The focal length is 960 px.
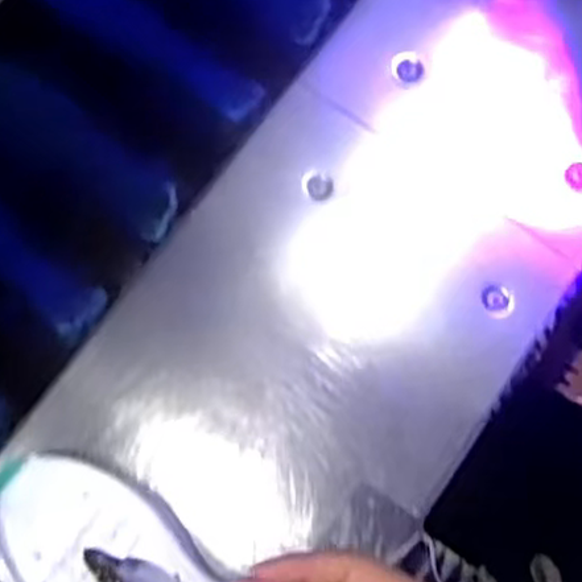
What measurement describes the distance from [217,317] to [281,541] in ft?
0.456

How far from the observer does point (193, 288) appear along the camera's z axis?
59.9 cm

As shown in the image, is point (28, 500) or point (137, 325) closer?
point (28, 500)

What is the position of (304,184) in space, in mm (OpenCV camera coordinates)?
(9, -69, 614)

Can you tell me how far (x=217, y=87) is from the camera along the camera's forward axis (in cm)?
67.2

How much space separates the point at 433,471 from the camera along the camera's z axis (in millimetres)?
565

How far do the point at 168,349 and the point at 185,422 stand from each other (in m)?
0.046

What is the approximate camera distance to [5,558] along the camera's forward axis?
1.722ft

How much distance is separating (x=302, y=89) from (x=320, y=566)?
34.3 centimetres

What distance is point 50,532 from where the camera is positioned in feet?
1.759

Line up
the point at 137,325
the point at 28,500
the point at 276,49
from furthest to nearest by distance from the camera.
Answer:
the point at 276,49 > the point at 137,325 > the point at 28,500

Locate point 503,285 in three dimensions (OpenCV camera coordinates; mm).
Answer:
(135, -3, 602)

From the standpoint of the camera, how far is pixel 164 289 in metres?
0.600

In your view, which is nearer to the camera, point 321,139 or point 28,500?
point 28,500

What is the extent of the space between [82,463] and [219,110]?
0.259 metres

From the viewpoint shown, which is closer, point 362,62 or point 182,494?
point 182,494

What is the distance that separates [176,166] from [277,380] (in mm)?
173

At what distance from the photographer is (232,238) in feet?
1.983

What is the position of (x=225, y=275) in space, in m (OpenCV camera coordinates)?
(-0.041, -0.010, 0.601)

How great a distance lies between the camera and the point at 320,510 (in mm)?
559

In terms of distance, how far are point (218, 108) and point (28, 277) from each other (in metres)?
0.171

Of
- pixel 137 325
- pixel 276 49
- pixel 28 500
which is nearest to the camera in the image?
pixel 28 500

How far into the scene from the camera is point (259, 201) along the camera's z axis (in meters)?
0.610
